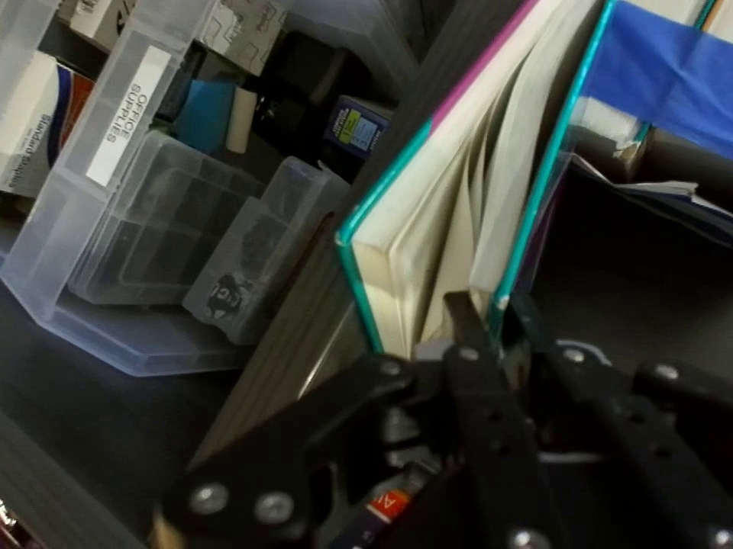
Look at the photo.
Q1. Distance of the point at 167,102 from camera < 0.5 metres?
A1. yes

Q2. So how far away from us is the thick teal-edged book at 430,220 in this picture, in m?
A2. Roughly 0.172 metres.

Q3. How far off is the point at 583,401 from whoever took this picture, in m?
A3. It's about 0.106 metres away.

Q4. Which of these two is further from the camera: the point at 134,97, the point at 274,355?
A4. Looks like the point at 134,97.

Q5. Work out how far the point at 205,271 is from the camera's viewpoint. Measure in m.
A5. That's 0.396 metres.

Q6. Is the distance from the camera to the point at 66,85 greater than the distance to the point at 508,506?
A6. yes

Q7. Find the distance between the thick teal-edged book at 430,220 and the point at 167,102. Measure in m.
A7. Best guess: 0.272 metres.

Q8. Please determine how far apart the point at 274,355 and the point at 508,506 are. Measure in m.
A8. Best guess: 0.141 metres.

